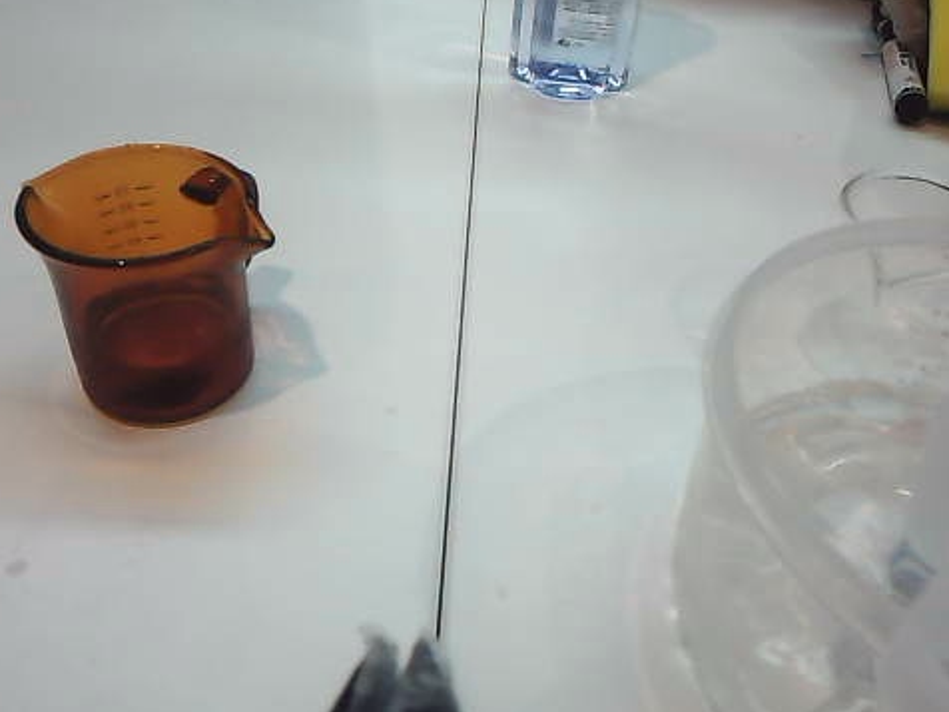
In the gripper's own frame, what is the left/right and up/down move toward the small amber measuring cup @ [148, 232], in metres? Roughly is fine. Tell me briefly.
Go 0.10 metres left and 0.04 metres down.
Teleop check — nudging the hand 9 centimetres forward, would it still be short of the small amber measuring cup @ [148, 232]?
yep
